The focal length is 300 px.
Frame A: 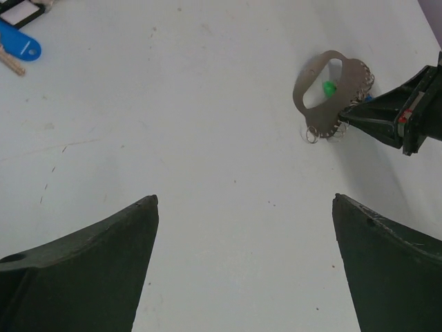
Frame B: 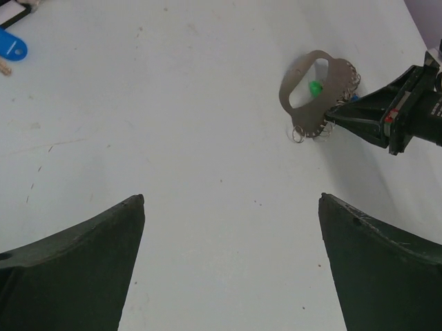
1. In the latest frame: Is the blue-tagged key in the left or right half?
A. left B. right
A
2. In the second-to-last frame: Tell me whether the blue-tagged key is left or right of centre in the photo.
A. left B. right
A
